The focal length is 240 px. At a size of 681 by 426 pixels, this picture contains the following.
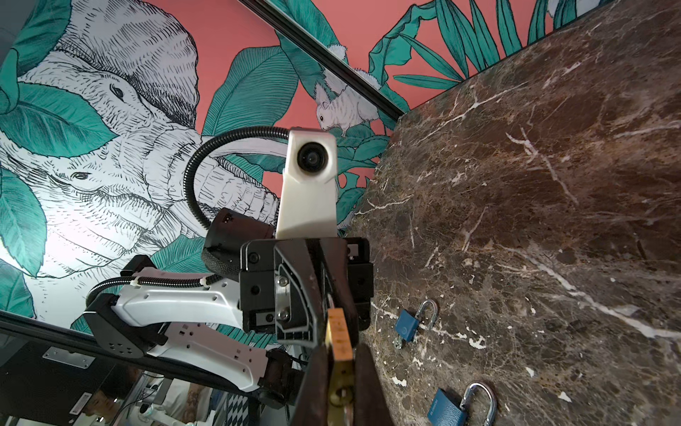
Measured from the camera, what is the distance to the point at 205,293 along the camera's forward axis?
308 mm

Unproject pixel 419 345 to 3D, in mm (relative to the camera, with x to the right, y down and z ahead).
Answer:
(121, 172, 353)

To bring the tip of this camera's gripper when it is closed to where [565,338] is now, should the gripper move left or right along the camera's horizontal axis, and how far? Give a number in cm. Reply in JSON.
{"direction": "right", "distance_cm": 20.9}

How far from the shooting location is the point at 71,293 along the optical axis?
0.65 meters

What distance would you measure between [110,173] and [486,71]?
37.23 inches

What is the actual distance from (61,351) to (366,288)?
105.8cm

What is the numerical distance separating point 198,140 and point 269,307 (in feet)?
2.25

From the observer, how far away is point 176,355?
1.247 feet

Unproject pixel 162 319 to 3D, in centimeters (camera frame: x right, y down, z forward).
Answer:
(-23.2, 12.1, 31.4)

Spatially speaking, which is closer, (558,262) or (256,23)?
(558,262)

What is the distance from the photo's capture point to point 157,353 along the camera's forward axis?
360mm

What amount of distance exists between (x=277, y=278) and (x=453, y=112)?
1.827 feet

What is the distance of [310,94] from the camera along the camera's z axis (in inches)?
30.64

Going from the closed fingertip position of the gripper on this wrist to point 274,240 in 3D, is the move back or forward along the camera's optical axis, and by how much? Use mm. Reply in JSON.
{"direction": "forward", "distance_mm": 78}

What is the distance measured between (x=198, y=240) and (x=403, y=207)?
0.60 meters

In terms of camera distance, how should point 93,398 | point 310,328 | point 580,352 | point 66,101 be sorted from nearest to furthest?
point 310,328, point 580,352, point 66,101, point 93,398

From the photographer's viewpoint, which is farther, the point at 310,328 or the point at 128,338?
the point at 128,338

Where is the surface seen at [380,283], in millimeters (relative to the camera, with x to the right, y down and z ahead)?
(90, 125, 507)

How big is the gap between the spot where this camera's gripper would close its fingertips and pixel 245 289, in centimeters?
10.4

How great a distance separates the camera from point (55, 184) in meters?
0.61

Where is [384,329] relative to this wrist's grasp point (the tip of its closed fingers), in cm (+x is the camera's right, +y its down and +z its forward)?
(8.6, 13.4, 33.8)

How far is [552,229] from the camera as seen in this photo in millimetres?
264

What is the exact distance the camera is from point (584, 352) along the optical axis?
202 mm

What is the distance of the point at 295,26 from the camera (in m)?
0.72

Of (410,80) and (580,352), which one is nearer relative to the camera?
(580,352)

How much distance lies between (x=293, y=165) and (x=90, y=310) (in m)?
0.32

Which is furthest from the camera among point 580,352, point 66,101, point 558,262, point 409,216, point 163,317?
point 66,101
